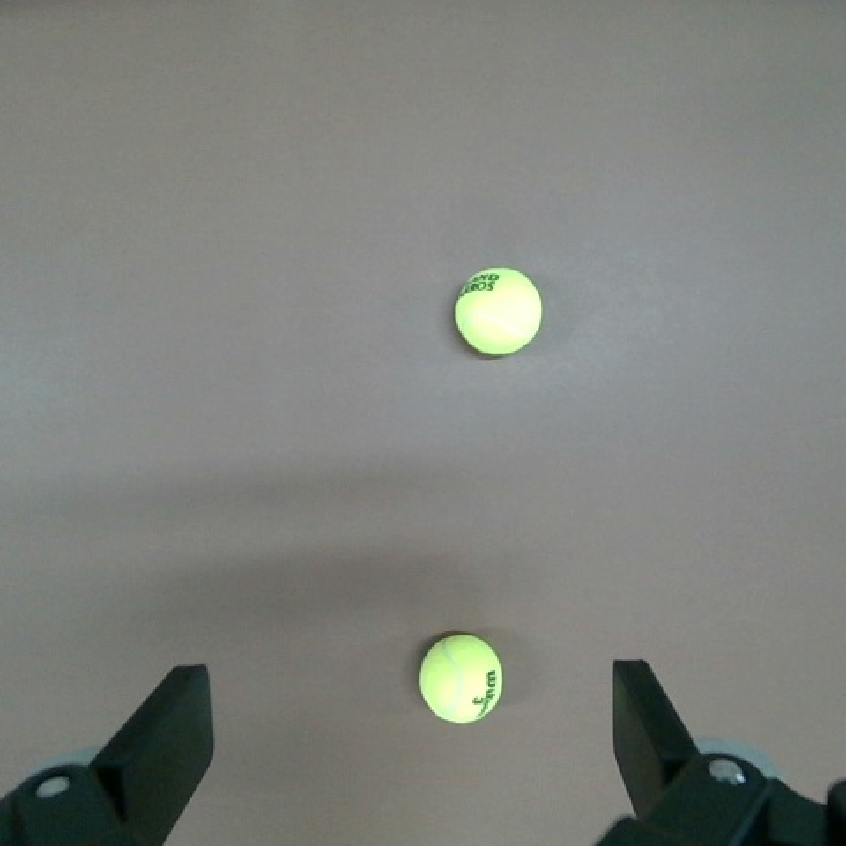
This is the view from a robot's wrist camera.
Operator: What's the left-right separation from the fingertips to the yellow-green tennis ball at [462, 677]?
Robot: 0.018 m right
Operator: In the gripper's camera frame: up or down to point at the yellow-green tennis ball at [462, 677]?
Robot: down
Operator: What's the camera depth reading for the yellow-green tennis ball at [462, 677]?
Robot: about 0.516 m
